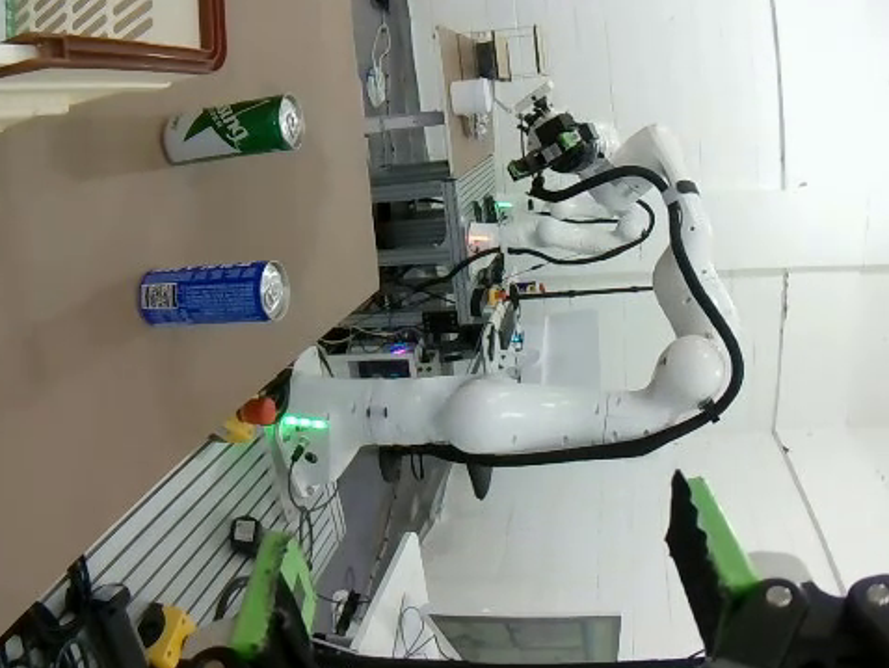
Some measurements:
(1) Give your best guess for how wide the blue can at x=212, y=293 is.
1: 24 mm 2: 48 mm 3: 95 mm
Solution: 2
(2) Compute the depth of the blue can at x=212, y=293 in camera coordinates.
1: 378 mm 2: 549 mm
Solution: 2
